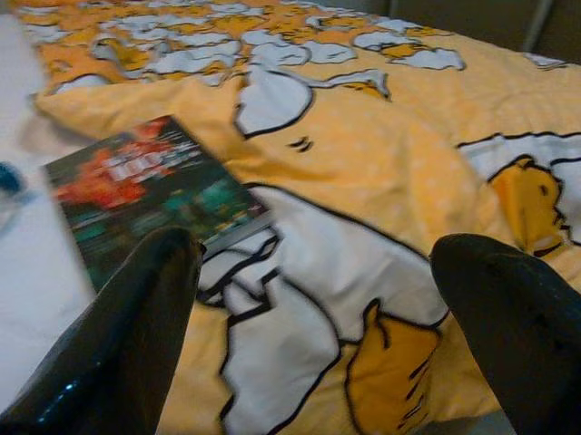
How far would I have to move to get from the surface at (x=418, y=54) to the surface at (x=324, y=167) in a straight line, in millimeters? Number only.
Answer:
437
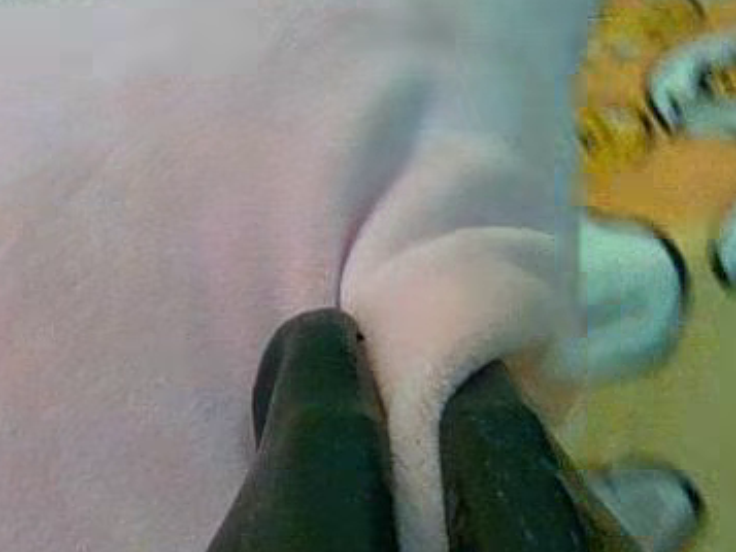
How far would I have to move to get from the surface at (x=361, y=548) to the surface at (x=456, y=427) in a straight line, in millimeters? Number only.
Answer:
15
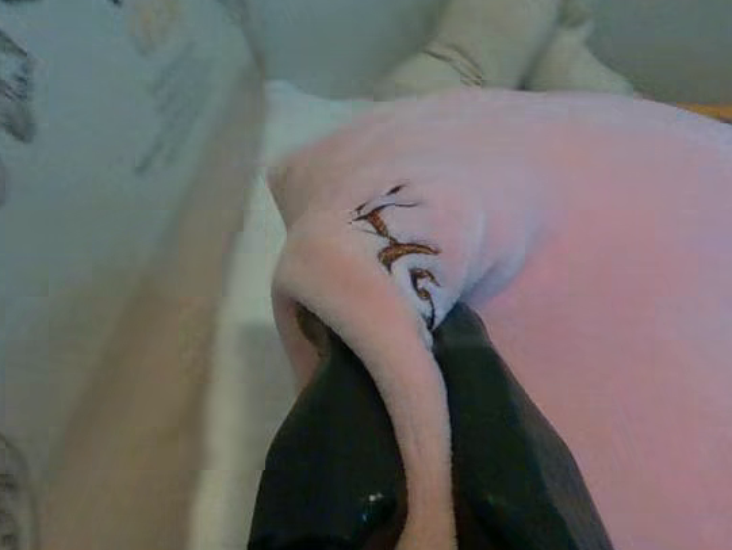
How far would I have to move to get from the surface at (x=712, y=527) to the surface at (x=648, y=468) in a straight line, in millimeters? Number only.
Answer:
11
